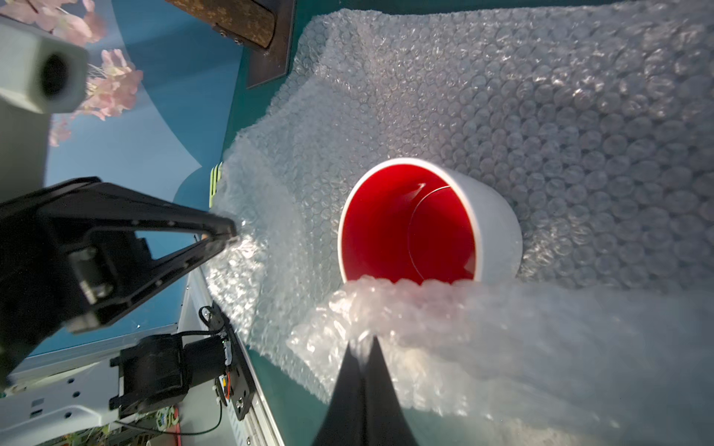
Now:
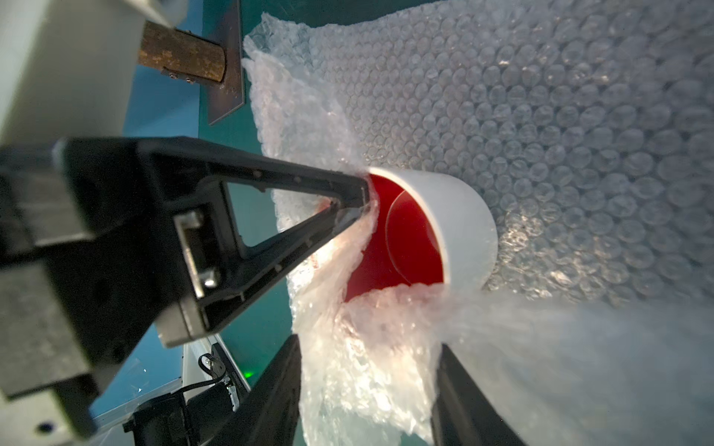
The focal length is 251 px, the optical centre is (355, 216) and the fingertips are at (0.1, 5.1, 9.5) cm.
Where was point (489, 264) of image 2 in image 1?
[508, 275]
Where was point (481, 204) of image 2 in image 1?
[512, 215]
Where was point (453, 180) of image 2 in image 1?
[487, 188]
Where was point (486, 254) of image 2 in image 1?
[507, 265]
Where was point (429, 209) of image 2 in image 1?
[472, 208]
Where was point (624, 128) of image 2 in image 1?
[672, 165]
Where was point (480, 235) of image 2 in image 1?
[506, 245]
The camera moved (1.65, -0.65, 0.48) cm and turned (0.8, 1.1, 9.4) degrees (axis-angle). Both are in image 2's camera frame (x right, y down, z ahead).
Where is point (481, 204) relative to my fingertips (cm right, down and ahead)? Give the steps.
In image 1: (512, 215)
Lens distortion: small
Corrected for the turn = (512, 215) rotated by (-0.8, -1.1, -9.4) degrees = (503, 194)
Parallax in x = 503 - 481 = 22 px
Pixels from centre = 503 - 355 = 148 px
Depth = (focal length · move right - pixels from centre · move ahead) / parallax = (251 · 1.65 - 148 · 0.48) / 22 = (414.15 - 71.04) / 22 = 343.11 / 22 = 15.6 cm
Right of the camera = (x - centre x) · depth / focal length = (481 - 355) · 15.6 / 251 = 7.8 cm
Down from the camera = (y - centre y) · depth / focal length = (204 - 216) · 15.6 / 251 = -0.7 cm
Offset = (right, down, depth) - fingertips = (7.8, -0.7, 15.6) - (0.1, 5.1, 9.5) = (7.7, -5.8, 6.1) cm
Between the fingers? no
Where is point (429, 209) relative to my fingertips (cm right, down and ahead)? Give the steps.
In image 1: (472, 208)
Lens distortion: small
Corrected for the turn = (472, 208) rotated by (-0.8, -1.1, -9.4) degrees = (464, 193)
Parallax in x = 464 - 429 = 35 px
Pixels from centre = 464 - 355 = 109 px
Depth = (focal length · move right - pixels from centre · move ahead) / parallax = (251 · 1.65 - 109 · 0.48) / 35 = (414.15 - 52.32) / 35 = 361.83 / 35 = 10.3 cm
Right of the camera = (x - centre x) · depth / focal length = (429 - 355) · 10.3 / 251 = 3.0 cm
Down from the camera = (y - centre y) · depth / focal length = (209 - 216) · 10.3 / 251 = -0.3 cm
Offset = (right, down, depth) - fingertips = (3.0, -0.3, 10.3) - (0.1, 5.1, 9.5) = (2.9, -5.4, 0.8) cm
Between the fingers? no
